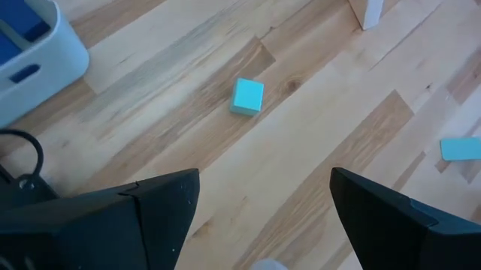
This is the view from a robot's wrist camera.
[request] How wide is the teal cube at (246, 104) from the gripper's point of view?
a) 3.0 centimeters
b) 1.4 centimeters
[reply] a
